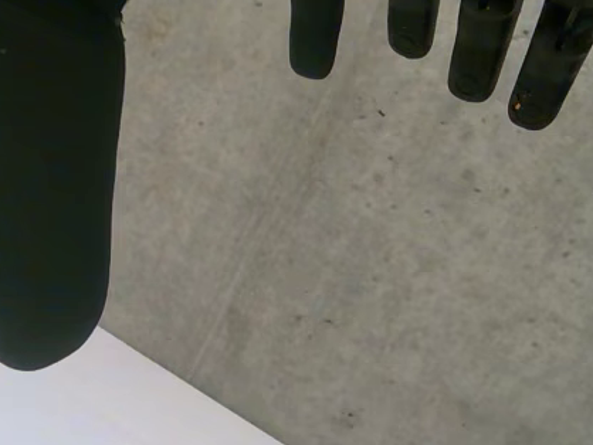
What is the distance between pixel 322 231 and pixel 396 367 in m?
0.189

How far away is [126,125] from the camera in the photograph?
30.72 inches

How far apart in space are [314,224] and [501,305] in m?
0.242

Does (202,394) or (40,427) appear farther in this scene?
(202,394)

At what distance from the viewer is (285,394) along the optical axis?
0.705 meters

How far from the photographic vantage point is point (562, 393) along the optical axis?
0.615m

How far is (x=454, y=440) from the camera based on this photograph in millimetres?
646

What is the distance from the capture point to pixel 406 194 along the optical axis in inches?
26.40

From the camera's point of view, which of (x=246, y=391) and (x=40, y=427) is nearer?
(x=40, y=427)

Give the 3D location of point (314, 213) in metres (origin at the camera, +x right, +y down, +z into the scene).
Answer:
(0.022, -0.011, 0.702)

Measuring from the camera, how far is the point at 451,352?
650 millimetres

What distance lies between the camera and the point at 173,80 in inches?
29.99

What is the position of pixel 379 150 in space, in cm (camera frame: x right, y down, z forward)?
(10.1, -8.6, 68.1)

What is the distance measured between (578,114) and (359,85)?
0.821 ft

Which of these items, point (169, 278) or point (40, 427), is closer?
point (40, 427)

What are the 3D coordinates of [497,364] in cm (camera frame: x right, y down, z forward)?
(23.2, 16.5, 63.6)

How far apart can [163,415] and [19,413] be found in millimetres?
161

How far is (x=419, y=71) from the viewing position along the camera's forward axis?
2.198ft

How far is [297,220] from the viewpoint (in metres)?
0.708

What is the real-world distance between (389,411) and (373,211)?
244mm

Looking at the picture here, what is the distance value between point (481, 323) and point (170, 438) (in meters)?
0.374
